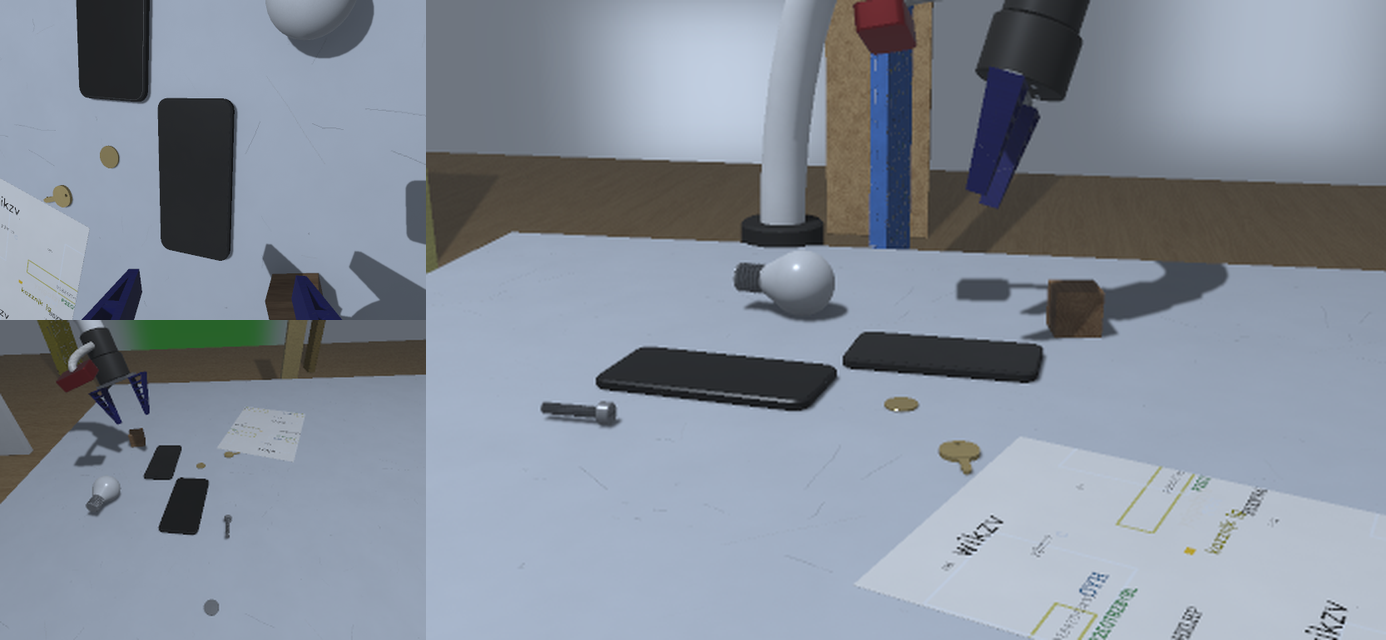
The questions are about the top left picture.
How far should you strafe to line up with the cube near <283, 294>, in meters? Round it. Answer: right by 0.05 meters
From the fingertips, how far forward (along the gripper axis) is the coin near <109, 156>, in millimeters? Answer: 159 millimeters
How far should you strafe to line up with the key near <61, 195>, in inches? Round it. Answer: left by 7 inches
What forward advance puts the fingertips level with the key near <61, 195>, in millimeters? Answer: 167 millimeters
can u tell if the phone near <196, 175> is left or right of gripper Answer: left
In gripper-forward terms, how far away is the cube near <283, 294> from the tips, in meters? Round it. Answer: 0.06 meters
